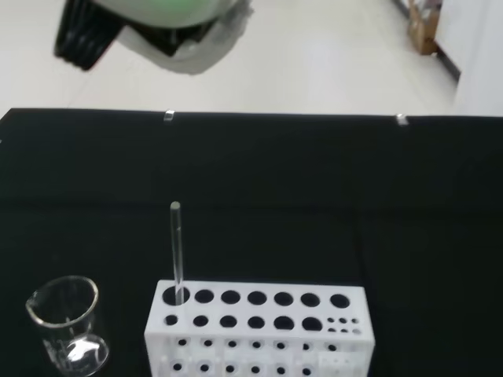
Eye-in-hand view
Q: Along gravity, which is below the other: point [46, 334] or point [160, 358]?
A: point [160, 358]
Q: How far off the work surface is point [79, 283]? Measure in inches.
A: 3.6
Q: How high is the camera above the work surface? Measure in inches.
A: 19.2
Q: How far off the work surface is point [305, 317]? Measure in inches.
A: 3.4
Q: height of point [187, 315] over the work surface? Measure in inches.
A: 3.4
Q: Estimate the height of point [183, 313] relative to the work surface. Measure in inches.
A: 3.4
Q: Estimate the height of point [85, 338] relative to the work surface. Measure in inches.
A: 2.4
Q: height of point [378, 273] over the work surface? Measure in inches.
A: 0.0
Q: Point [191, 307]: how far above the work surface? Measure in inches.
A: 3.4
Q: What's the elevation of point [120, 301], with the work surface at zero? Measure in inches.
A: 0.0
